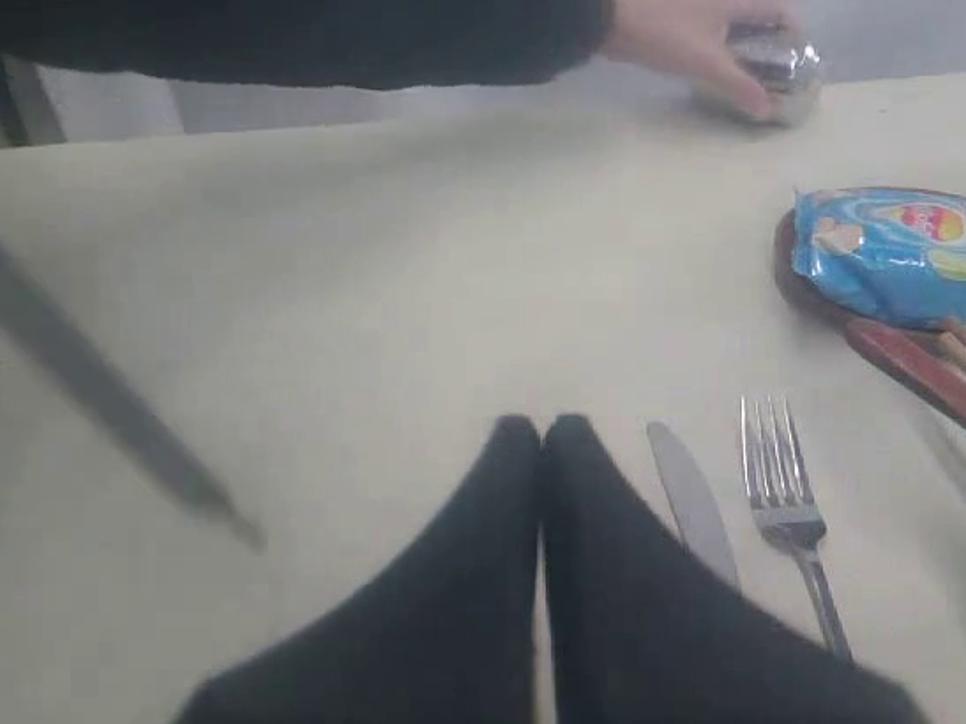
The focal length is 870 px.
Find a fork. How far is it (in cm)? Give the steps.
Location: (776, 482)
Edges: (765, 539), (824, 521)
Span in the image = √((824 − 765)² + (539 − 521)²) = 62 px
Actual span ≈ 2.4 cm
Depth = focal length × actual span / span in the image = 870 × 2.4 / 62 = 33.7 cm
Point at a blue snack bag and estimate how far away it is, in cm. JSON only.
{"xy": [910, 258], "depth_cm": 38.8}
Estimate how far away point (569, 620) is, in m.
0.07
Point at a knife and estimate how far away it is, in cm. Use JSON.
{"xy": [701, 530], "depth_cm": 33.6}
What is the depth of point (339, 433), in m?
0.39
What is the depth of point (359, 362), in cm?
43.7
